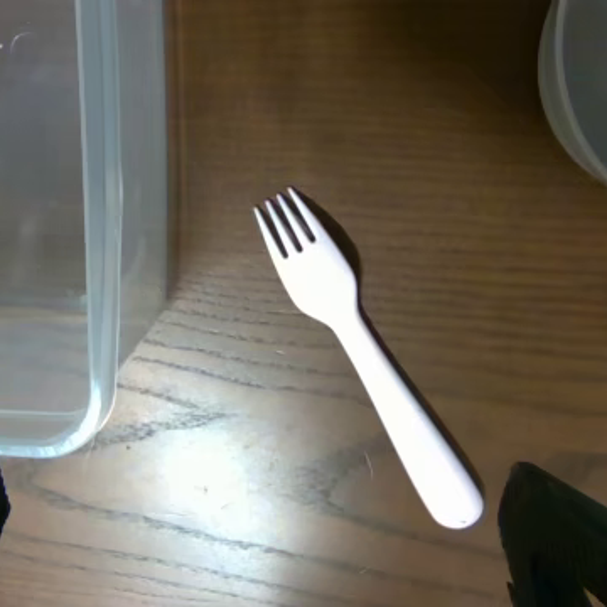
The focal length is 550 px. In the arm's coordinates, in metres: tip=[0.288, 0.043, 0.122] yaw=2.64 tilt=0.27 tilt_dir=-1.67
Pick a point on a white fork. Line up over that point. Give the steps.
White fork: pixel (314, 270)
Going straight down, the gripper lands at: (281, 326)
Error right in the picture ≈ 0.013 m
Error up in the picture ≈ 0.026 m
Picture right, in the arm's axes = (cos(yaw), sin(yaw)) = (cos(2.64), sin(2.64)) = (-0.877, 0.481)
Picture up, in the arm's axes = (-sin(yaw), cos(yaw)) = (-0.481, -0.877)
Move = error right × picture right + error up × picture up = 0.013 × (-0.877, 0.481) + 0.026 × (-0.481, -0.877) = (-0.024, -0.017) m
Target = tip + move = (0.288, 0.043) + (-0.024, -0.017) = (0.264, 0.026) m
Distance to move = √((-0.024)² + (-0.017)²) = 0.029 m
Lined up already (within 0.02 m)? 0.029 ≥ 0.02, so no
